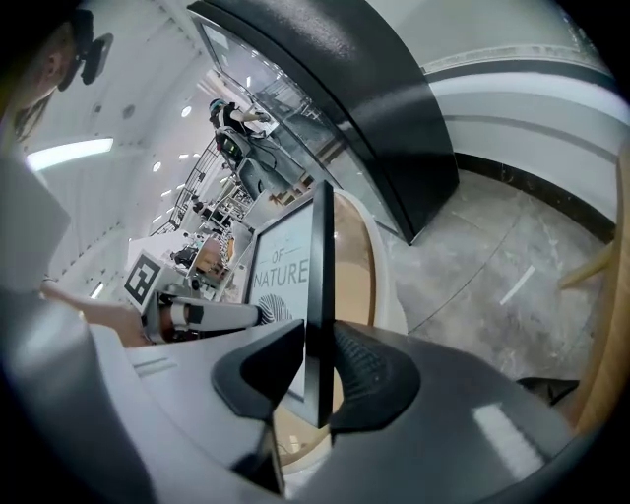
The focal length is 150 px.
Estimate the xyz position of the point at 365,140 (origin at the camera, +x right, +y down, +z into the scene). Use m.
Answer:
(0.119, -0.259, 0.310)

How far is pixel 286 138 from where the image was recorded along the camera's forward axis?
4.130 feet

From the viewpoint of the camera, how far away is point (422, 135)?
33.6 cm

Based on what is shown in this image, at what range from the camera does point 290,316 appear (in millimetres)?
124

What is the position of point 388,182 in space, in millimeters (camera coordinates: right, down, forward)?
(208, -184, 390)

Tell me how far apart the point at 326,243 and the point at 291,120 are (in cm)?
54.1

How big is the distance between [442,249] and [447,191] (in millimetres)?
256

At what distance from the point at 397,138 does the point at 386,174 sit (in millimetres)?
108

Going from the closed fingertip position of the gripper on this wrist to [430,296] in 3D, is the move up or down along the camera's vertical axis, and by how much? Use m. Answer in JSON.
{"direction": "down", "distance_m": 0.120}

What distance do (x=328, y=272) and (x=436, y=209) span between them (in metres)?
0.653

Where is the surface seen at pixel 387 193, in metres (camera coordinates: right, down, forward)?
(0.212, -0.157, 0.409)

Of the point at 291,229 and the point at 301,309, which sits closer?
the point at 301,309

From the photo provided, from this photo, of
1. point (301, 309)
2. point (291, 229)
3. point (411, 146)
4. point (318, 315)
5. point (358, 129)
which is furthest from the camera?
point (411, 146)

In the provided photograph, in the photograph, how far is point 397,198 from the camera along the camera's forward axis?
1.404 ft

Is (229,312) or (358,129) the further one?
(358,129)

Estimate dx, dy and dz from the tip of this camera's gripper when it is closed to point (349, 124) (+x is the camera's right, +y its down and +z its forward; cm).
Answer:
(8.3, -33.5, 17.8)

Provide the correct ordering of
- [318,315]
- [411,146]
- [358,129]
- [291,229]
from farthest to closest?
[411,146] → [358,129] → [291,229] → [318,315]

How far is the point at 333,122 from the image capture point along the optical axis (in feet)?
0.912

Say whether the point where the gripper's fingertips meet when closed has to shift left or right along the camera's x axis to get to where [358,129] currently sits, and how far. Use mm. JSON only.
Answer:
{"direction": "right", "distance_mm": 106}

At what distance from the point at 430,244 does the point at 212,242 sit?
3.371m

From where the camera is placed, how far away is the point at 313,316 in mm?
101

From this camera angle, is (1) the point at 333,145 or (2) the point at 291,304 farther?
(1) the point at 333,145

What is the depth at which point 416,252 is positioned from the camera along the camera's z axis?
20.81 inches

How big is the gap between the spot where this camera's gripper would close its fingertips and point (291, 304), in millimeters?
27

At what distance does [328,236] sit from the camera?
0.120 meters

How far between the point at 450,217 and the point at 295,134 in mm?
715

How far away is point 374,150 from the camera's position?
32.8cm
